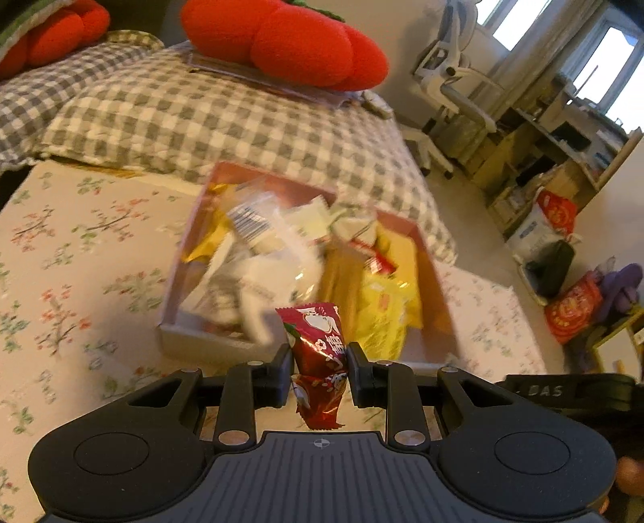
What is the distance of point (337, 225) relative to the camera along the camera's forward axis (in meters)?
0.275

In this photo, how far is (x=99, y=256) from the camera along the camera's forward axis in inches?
8.07

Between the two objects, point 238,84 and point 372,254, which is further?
point 238,84

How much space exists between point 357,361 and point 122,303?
18.6 cm

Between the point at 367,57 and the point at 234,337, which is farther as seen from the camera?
the point at 367,57

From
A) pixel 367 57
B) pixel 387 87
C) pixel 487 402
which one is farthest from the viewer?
pixel 387 87

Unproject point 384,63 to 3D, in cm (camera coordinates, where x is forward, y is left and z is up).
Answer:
(38.4, -9.8, 34.4)

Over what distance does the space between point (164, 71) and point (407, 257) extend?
0.401 meters

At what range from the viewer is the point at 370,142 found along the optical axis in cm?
39.4

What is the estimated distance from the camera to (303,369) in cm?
13.8

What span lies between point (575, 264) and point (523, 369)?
1.495m

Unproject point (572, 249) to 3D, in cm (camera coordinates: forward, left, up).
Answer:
(123.7, -137.5, 16.5)

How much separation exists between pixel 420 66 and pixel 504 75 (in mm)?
810

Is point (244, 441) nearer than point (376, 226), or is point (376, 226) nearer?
point (244, 441)

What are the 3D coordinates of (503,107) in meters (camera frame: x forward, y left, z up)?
(1.619, -1.299, 1.234)

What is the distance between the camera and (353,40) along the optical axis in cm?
33.3

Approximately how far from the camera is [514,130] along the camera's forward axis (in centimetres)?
165.3

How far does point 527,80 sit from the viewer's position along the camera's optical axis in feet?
4.692

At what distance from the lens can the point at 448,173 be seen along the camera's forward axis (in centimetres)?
171.2

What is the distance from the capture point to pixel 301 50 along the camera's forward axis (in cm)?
30.0

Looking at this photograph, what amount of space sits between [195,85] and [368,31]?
184.6 cm

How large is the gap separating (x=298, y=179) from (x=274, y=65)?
0.171 m

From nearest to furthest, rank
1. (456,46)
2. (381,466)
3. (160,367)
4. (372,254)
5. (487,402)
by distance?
(381,466) < (487,402) < (160,367) < (372,254) < (456,46)
